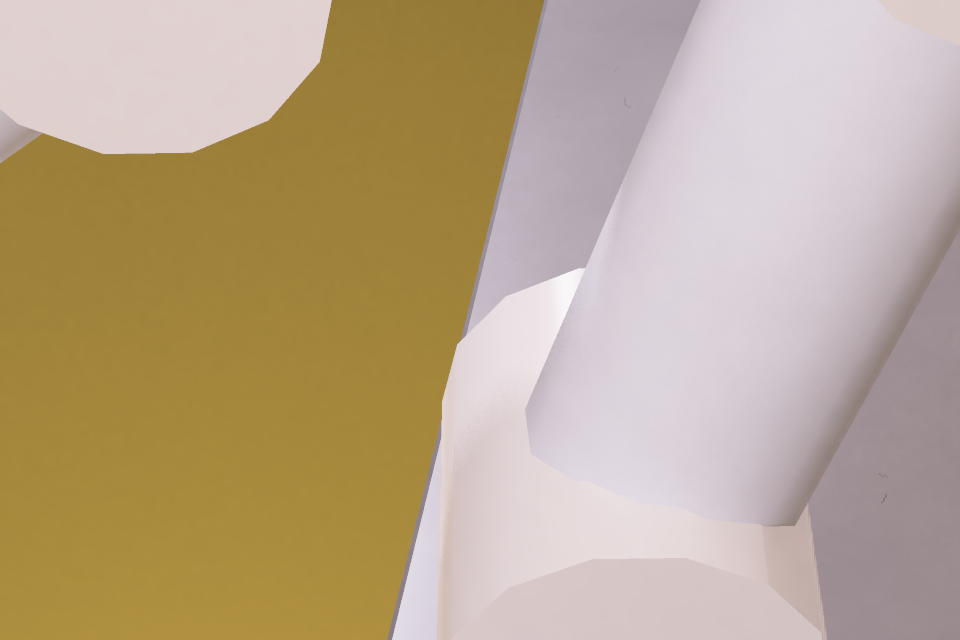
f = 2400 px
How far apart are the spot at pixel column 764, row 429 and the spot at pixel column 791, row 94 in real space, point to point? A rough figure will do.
about 8 centimeters

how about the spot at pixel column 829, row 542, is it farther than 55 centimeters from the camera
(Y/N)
Y

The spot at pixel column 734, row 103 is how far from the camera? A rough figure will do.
about 46 centimeters

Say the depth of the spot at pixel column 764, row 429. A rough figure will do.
about 50 centimeters

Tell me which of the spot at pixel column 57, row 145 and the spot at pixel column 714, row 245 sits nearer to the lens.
the spot at pixel column 714, row 245

